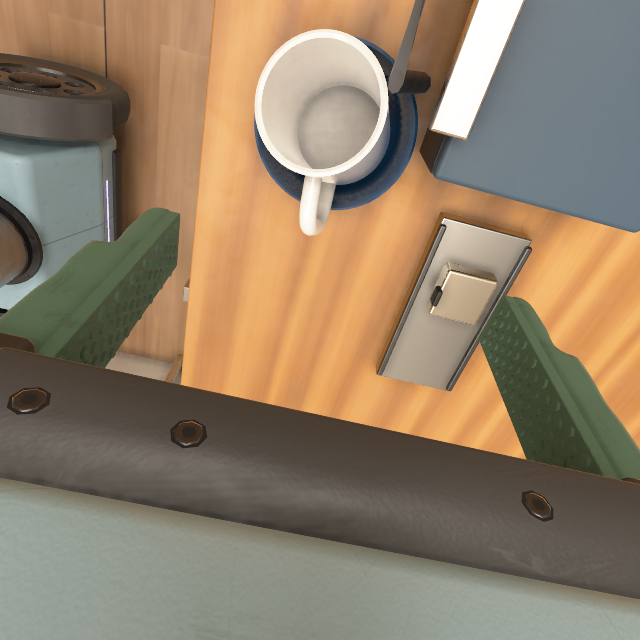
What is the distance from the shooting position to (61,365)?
63mm

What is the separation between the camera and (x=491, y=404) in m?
0.496

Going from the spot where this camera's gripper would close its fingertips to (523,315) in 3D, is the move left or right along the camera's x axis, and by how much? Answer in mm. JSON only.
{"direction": "right", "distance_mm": 59}

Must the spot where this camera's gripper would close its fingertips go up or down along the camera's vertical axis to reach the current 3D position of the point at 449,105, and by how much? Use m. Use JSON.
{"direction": "up", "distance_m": 0.107}

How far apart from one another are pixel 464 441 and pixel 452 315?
0.213 meters

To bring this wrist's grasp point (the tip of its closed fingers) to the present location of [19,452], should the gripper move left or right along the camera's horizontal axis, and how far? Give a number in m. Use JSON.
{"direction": "left", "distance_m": 0.042}

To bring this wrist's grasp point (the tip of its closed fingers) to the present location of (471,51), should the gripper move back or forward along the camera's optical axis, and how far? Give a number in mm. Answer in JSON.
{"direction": "forward", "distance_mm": 80}

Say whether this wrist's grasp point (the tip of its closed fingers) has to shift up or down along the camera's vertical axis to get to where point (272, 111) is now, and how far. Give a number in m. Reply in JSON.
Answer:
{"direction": "up", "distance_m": 0.114}

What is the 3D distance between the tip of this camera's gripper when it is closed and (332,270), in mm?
262

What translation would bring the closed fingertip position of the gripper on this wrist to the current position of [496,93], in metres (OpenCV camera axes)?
(0.097, -0.119, 0.106)

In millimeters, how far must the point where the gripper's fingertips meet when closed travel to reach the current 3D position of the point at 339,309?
285

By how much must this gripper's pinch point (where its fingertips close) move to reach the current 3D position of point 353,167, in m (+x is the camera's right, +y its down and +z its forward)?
(0.013, -0.074, 0.103)

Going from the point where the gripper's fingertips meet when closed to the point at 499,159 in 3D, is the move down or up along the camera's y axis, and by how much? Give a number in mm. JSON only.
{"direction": "up", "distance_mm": 88}

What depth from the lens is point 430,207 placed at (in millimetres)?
373

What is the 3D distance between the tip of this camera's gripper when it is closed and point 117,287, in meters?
0.073

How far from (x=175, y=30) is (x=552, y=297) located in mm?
957

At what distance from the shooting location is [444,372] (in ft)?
1.491

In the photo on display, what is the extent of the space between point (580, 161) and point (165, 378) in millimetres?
1288

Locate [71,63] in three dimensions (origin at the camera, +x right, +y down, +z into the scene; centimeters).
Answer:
(-55.9, -57.6, 98.9)

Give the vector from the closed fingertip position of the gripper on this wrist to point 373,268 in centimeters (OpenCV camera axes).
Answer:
(4.3, -3.4, 25.7)
